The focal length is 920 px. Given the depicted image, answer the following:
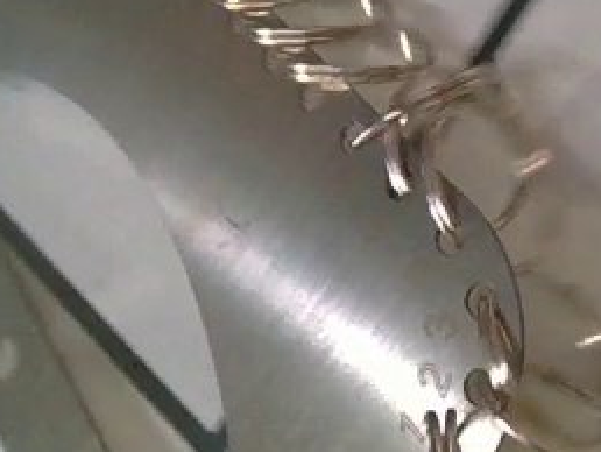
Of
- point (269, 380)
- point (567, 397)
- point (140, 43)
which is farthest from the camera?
point (140, 43)

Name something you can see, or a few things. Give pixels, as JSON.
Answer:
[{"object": "keyring", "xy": [266, 250]}]

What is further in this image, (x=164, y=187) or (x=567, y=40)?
(x=164, y=187)

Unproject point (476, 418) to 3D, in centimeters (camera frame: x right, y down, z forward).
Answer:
(2.2, 2.4, 11.5)

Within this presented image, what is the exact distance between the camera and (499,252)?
0.117m

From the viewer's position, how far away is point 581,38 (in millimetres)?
121

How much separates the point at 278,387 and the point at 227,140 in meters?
0.038

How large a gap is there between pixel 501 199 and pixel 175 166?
53 mm

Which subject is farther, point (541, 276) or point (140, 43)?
point (140, 43)

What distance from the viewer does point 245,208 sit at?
0.454 ft

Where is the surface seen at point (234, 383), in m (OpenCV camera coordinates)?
(-0.009, 0.023, 0.136)

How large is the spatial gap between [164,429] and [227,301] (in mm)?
23

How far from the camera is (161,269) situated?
0.152 metres

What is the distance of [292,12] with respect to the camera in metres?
0.146

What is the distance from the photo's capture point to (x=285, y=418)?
130 mm

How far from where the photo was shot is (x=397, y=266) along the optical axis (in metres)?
0.123

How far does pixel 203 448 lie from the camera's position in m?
0.141
